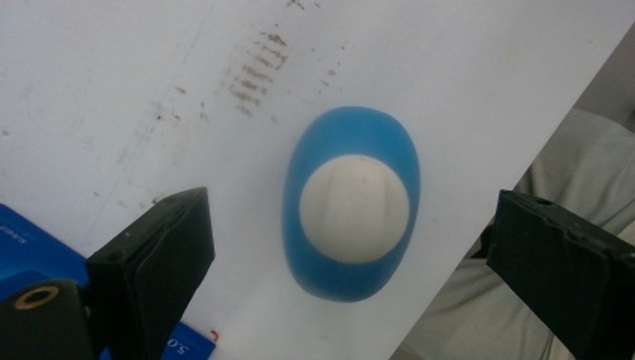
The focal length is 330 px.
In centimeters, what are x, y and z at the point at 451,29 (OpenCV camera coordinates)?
(11.0, -12.5, 26.7)

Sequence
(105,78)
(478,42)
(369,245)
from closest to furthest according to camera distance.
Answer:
(369,245) → (478,42) → (105,78)

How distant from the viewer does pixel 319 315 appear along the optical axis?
0.296 m

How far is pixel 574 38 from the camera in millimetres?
262

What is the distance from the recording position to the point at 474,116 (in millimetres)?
273

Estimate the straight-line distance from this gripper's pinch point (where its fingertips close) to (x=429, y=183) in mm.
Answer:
187

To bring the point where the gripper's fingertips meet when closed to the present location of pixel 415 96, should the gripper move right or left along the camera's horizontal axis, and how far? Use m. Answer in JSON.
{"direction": "right", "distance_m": 0.073}

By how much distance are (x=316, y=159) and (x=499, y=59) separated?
0.795ft

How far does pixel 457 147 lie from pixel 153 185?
0.271 metres

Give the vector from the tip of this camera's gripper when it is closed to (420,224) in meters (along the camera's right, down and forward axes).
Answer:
(0.080, 0.031, 0.170)

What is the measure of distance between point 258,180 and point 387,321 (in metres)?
0.172

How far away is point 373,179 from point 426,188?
8.19 inches

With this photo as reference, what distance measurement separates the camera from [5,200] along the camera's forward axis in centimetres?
30.5

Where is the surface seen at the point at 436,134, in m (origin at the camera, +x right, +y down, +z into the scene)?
(0.101, -0.039, 0.276)

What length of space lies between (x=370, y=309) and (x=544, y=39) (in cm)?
27.1

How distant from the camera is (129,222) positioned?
29.9 cm

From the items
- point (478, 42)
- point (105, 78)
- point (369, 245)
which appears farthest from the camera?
point (105, 78)

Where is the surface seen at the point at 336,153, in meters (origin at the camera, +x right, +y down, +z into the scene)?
(0.005, -0.008, 0.097)

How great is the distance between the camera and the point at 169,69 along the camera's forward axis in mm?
285

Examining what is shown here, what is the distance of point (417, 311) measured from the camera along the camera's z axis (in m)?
0.291

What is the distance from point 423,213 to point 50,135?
1.134ft

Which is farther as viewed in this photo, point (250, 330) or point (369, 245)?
point (250, 330)

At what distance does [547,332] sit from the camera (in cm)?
40.1

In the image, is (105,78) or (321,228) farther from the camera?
(105,78)

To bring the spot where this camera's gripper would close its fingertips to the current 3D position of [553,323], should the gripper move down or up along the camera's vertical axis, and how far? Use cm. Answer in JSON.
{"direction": "down", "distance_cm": 2.6}

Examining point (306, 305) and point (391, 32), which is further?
point (306, 305)

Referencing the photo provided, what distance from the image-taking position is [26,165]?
301mm
